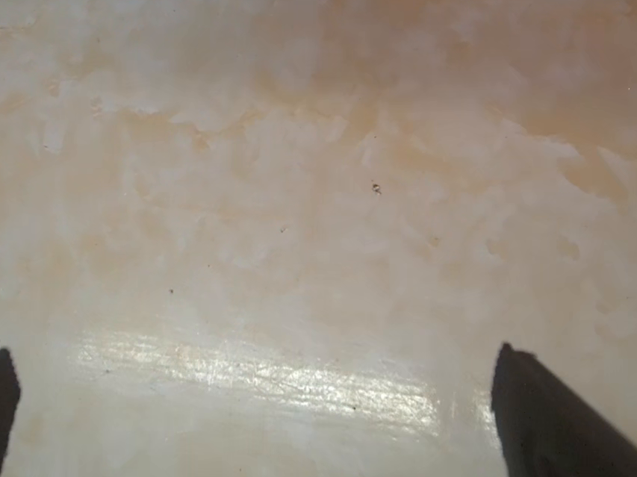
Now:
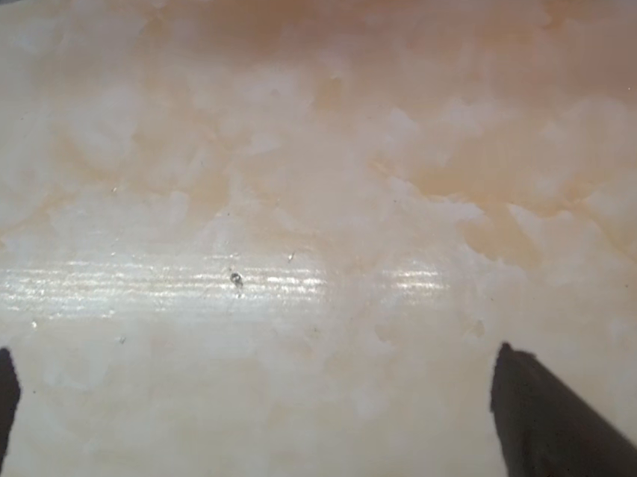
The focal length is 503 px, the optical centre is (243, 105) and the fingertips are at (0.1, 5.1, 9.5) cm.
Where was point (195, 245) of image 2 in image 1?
[347, 158]
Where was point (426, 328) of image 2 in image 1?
[529, 246]
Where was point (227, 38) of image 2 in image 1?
[387, 10]
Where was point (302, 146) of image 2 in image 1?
[435, 90]
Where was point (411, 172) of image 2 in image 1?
[520, 116]
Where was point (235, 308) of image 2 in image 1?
[373, 213]
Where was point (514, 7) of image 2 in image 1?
out of view
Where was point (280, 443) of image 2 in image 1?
[399, 336]
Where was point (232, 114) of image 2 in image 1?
[385, 63]
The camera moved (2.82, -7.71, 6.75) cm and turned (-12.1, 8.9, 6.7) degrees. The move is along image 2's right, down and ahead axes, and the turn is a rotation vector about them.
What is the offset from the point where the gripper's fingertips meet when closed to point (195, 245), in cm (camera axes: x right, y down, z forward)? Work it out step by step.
Match in image 1: (347, 158)
Lens distortion: small
Without the rotation = (347, 158) rotated by (12.1, -8.9, -6.7) degrees = (267, 44)
Disparity in y = 44 - 245 = -201 px
Pixels from centre = 44 - 105 = -61 px
Depth = (focal length * move down - pixels from centre * move ahead) / disparity = (503 * (-7.71) - (-61) * 6.75) / (-201) = (-3878.13 - (-411.75)) / (-201) = -3466.38 / (-201) = 17.2 cm
Right of the camera ~ -1.7 cm
Down from the camera ~ 4.5 cm
Offset = (right, down, depth) - fingertips = (-1.7, 4.5, 17.2) - (0.1, 5.1, 9.5) = (-1.8, -0.6, 7.7) cm
If I closed now, would that point be between the fingertips? no
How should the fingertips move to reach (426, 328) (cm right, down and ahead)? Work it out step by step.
Match in image 1: (529, 246)
Lens distortion: small
Without the rotation = (529, 246) rotated by (12.1, -8.9, -6.7) degrees = (434, 104)
Disparity in y = 104 - 328 = -224 px
Pixels from centre = 104 - 105 = -1 px
Depth = (focal length * move down - pixels from centre * move ahead) / disparity = (503 * (-7.71) - (-1) * 6.75) / (-224) = (-3878.13 - (-6.75)) / (-224) = -3871.38 / (-224) = 17.3 cm
Right of the camera ~ 6.3 cm
Down from the camera ~ 7.1 cm
Offset = (right, down, depth) - fingertips = (6.3, 7.1, 17.3) - (0.1, 5.1, 9.5) = (6.2, 2.0, 7.8) cm
If I closed now, would that point be between the fingertips? no
